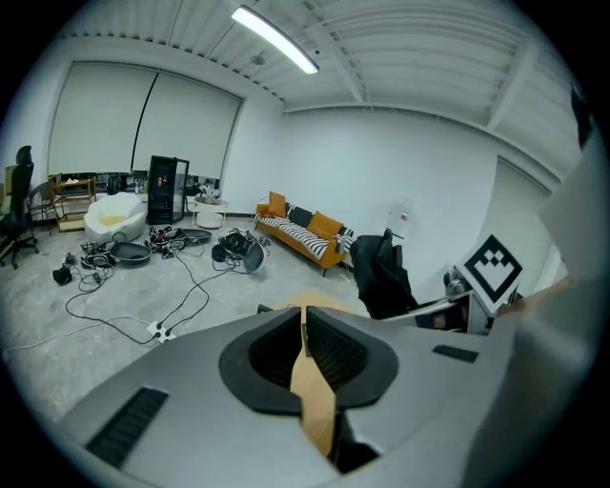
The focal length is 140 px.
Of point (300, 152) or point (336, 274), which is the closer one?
point (336, 274)

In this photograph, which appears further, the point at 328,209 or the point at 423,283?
the point at 328,209

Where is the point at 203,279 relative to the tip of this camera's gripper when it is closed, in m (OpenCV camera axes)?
(-0.940, 0.301, 1.056)

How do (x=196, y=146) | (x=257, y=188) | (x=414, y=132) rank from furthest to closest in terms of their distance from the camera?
1. (x=257, y=188)
2. (x=196, y=146)
3. (x=414, y=132)

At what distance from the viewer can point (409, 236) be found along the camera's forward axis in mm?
1691

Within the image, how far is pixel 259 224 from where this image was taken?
252.0 centimetres

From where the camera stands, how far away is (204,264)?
1357mm

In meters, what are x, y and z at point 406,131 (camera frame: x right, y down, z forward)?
(1.463, -1.579, 1.480)

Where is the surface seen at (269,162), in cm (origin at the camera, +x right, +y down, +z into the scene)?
(-77.2, -179.9, 297.2)

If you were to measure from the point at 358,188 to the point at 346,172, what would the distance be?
335mm

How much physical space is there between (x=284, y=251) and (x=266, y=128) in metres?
2.64

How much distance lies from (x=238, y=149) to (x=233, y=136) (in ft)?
0.85

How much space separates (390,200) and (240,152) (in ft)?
9.25

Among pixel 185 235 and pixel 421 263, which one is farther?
pixel 421 263

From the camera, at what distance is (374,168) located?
1.85 metres

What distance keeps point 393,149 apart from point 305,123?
1815mm

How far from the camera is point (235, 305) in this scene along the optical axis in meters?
1.06

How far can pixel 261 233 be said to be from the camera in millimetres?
2655

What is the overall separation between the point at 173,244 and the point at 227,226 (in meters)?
1.21

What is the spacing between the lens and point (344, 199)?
7.212 feet

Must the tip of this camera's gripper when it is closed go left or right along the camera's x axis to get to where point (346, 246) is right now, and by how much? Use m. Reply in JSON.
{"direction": "right", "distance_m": 0.572}

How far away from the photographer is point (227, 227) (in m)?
2.42

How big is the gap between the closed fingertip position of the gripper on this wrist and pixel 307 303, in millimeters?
667

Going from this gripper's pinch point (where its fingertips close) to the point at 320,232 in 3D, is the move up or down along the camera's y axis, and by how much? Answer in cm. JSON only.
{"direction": "up", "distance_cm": 21.0}

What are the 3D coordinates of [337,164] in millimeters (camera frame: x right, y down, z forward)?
(567, -1281, 2176)

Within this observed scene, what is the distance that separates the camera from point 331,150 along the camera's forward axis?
2.21 meters

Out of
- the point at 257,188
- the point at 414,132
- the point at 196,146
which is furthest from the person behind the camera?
the point at 257,188
